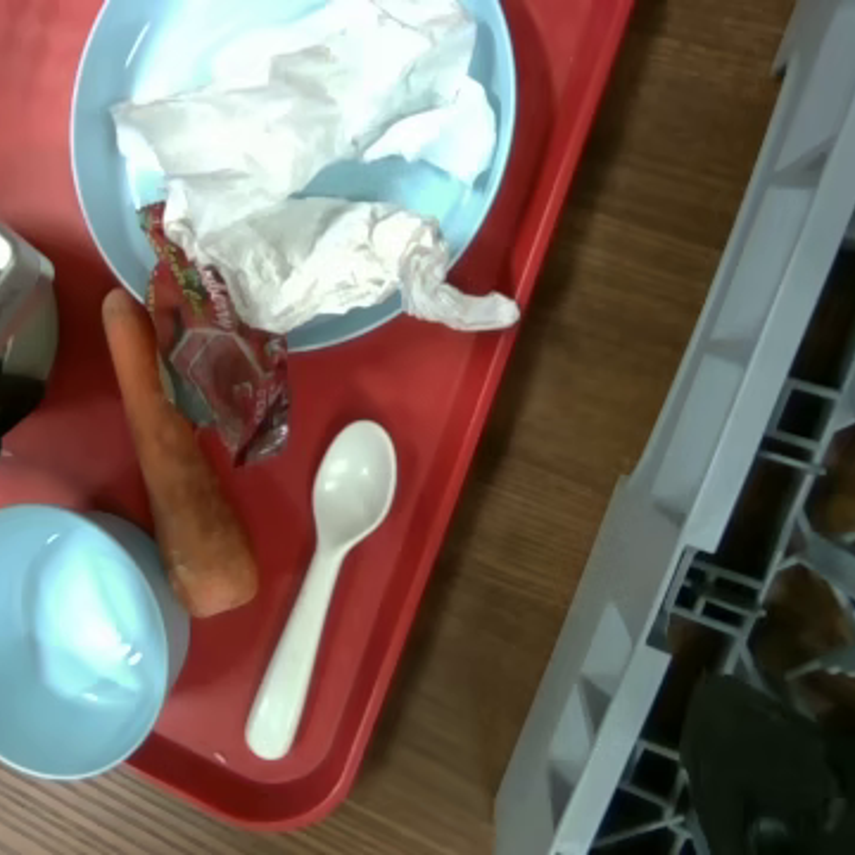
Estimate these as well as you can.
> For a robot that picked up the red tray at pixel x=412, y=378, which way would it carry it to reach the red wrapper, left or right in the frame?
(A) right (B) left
(B) left
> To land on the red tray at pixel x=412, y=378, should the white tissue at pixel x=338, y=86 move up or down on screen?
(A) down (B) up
(A) down
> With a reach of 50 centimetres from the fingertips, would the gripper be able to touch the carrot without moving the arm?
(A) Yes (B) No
(A) Yes
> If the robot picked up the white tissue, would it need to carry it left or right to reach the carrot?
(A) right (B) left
(B) left
